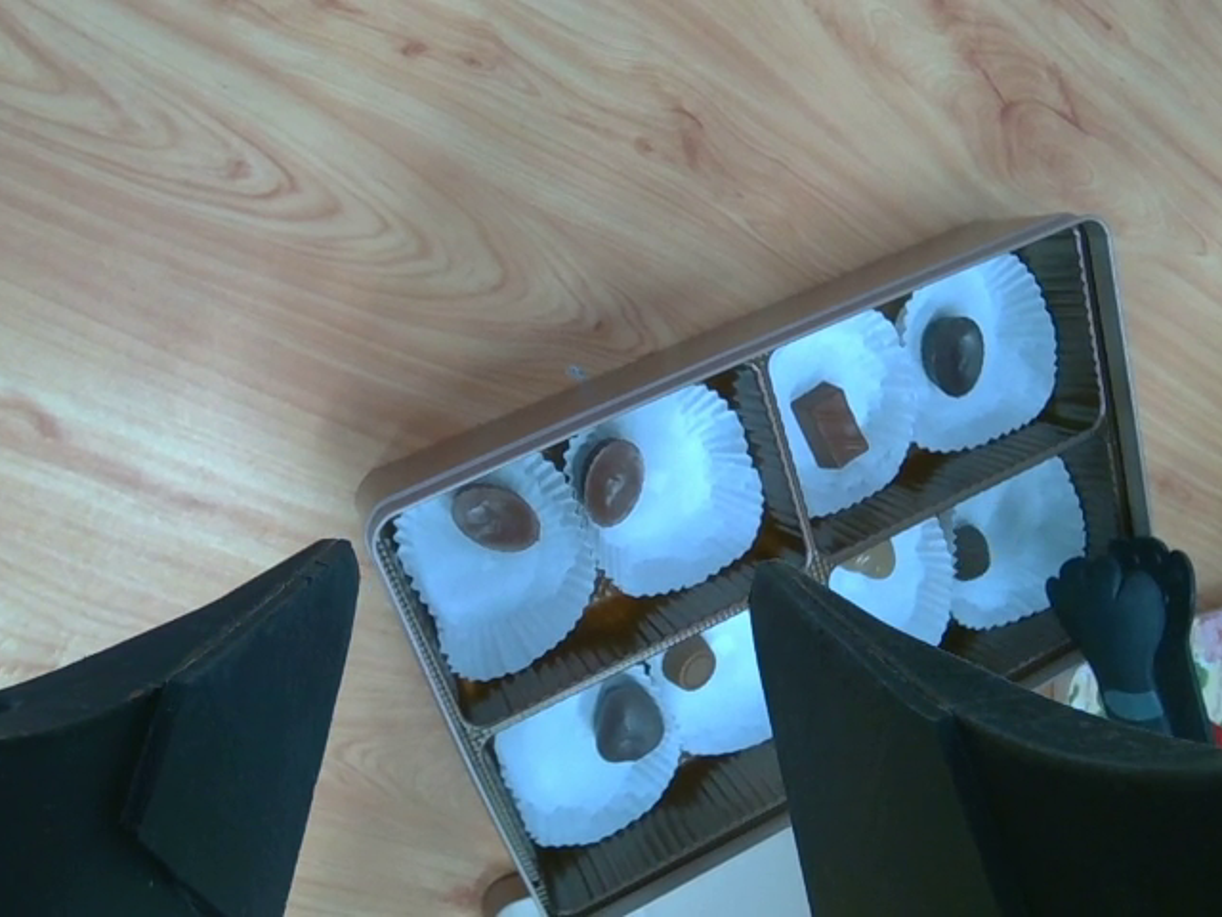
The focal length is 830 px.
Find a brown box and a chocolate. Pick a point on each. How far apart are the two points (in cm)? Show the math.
Brown box: pixel (722, 807), depth ≈ 36.6 cm
Chocolate: pixel (829, 428), depth ≈ 36.4 cm
Gap across the image ≈ 17.5 cm
Depth gap = 36.6 - 36.4 = 0.2 cm
Straight-line distance = √(gap across the image² + depth gap²) = √(17.5² + 0.2²) = 17.5 cm
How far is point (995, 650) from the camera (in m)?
0.395
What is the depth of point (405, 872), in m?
0.369
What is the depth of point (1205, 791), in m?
0.045
